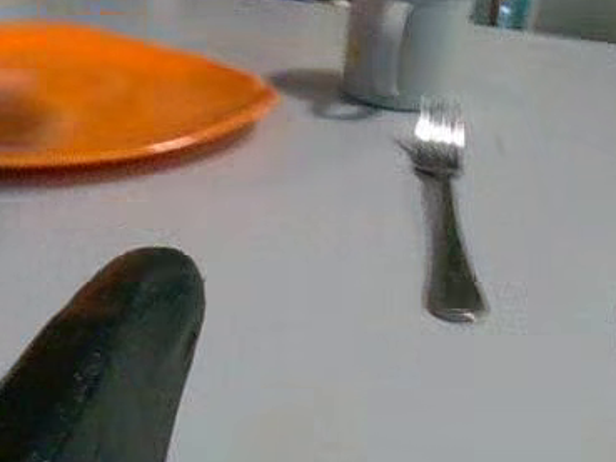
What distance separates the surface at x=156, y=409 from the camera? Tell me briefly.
The camera is separated from the surface at x=156, y=409 by 8.3 centimeters.
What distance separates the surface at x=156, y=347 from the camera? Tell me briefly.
The camera is separated from the surface at x=156, y=347 by 8.2 centimeters.
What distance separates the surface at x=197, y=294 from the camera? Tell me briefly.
The camera is separated from the surface at x=197, y=294 by 10.0 centimeters.
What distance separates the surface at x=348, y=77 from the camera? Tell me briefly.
The camera is separated from the surface at x=348, y=77 by 46.1 centimeters.
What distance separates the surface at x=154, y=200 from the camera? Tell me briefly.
The camera is separated from the surface at x=154, y=200 by 30.4 centimeters.
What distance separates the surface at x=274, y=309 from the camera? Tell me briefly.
The camera is separated from the surface at x=274, y=309 by 23.6 centimeters.
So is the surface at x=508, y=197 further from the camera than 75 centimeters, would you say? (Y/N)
N.
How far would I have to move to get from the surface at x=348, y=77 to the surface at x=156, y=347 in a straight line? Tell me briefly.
As the crow flies, the surface at x=348, y=77 to the surface at x=156, y=347 is 40.0 centimeters.
